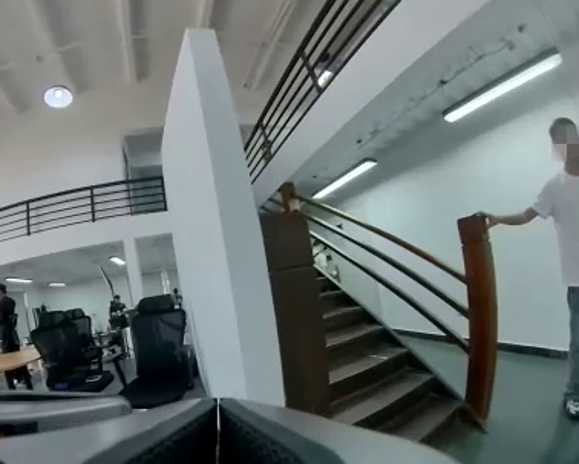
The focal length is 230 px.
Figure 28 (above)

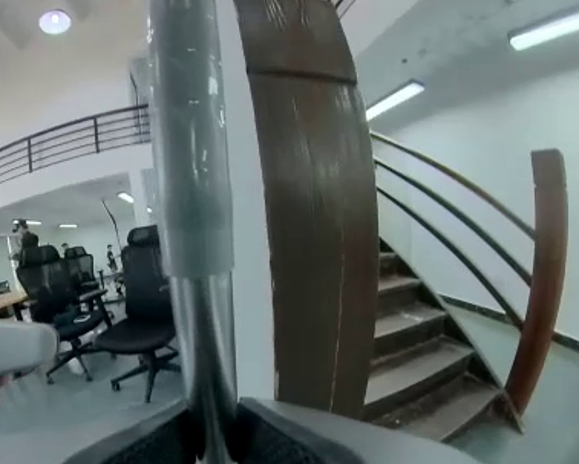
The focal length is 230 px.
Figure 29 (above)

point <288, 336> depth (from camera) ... 0.23 meters.
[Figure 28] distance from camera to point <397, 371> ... 1.51 meters.
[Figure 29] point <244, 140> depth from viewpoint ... 0.22 meters.
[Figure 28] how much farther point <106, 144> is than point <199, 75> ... 3.50 meters.
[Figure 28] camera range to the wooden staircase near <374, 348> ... 1.70 meters.
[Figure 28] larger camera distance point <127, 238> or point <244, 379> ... Point <127, 238>.
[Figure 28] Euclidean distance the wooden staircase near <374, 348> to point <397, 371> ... 0.25 meters.
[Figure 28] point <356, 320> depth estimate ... 2.00 meters.
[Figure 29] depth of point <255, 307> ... 0.22 meters.
